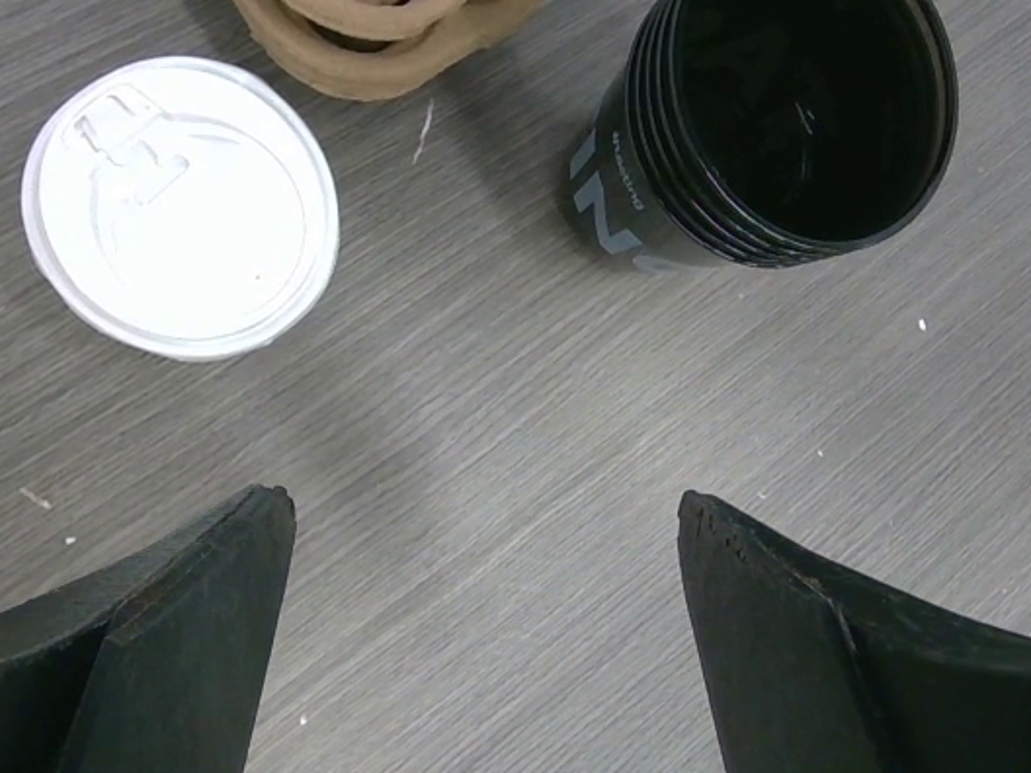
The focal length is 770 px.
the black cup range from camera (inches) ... 9.9
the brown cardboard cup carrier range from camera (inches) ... 7.9
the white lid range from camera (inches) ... 8.9
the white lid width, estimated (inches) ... 3.5
